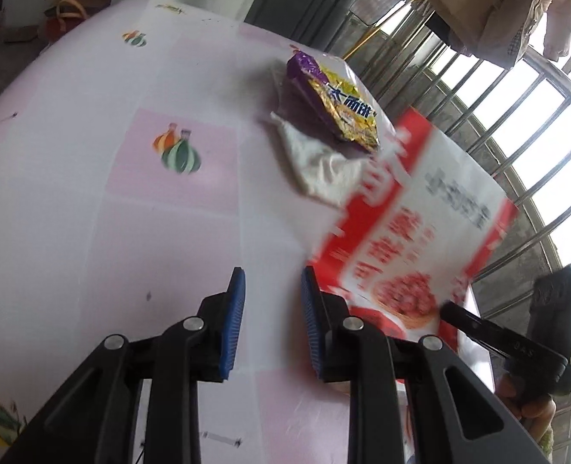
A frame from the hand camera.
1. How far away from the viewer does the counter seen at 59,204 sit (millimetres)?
119
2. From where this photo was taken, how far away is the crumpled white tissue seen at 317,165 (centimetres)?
24.3
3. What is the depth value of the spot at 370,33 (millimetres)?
1053
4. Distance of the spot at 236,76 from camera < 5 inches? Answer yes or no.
no
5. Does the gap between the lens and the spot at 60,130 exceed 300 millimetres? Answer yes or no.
no
